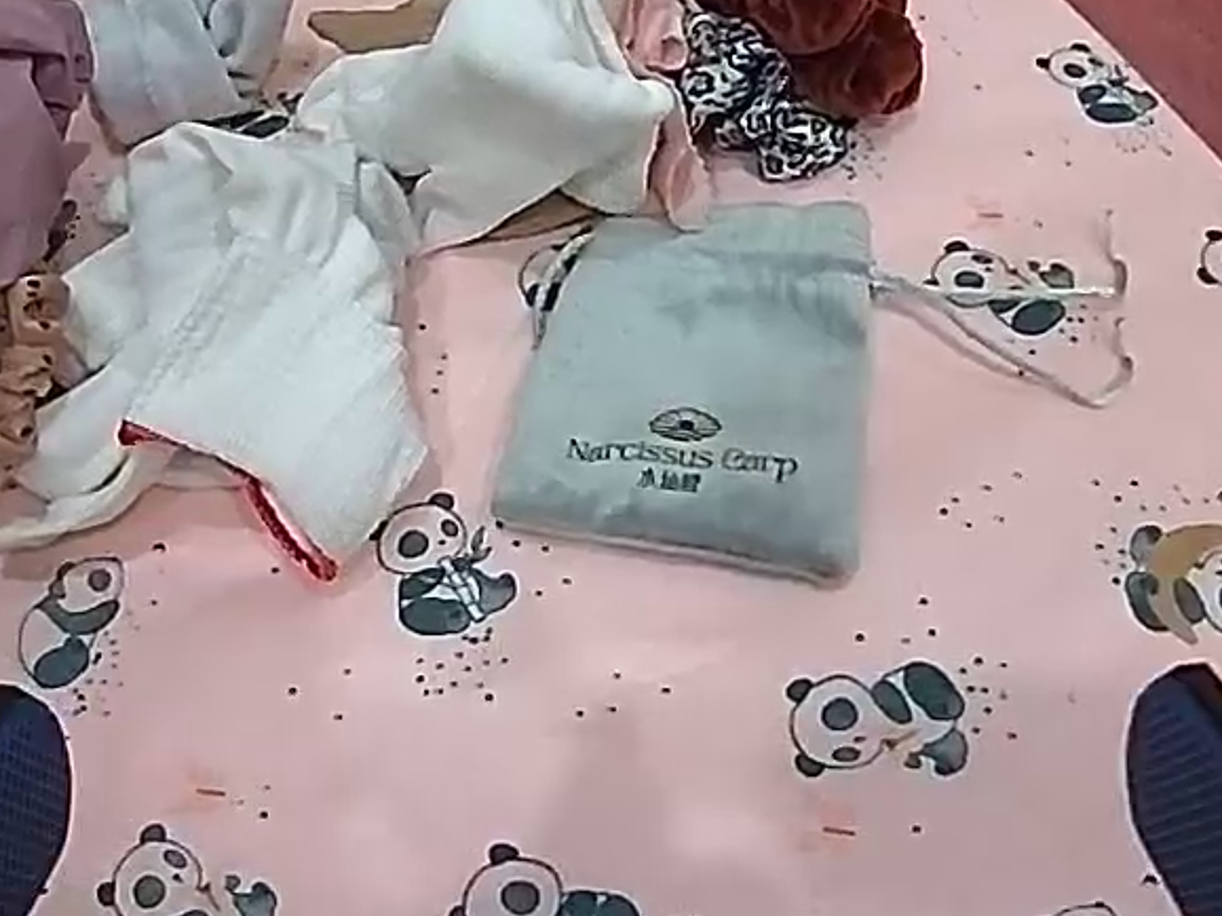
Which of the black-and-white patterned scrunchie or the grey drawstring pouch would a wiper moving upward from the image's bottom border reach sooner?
the grey drawstring pouch

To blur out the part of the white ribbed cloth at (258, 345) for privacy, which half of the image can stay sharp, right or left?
right

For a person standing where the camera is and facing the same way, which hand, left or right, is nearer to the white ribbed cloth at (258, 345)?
left

